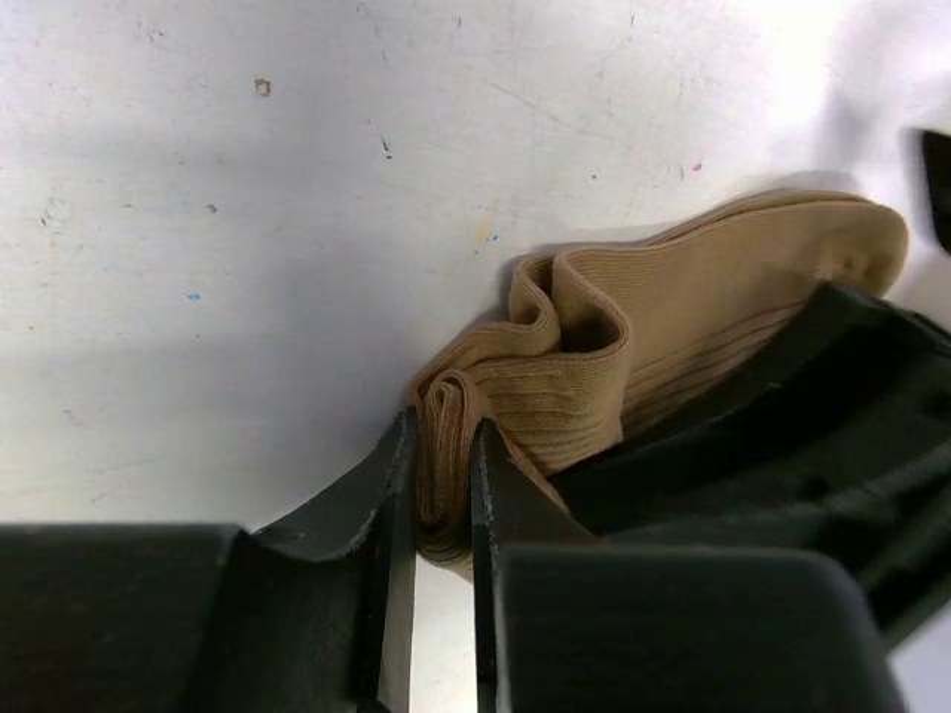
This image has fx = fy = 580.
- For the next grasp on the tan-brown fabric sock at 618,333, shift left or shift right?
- right
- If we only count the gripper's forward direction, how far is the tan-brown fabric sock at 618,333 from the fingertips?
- roughly 0.019 metres
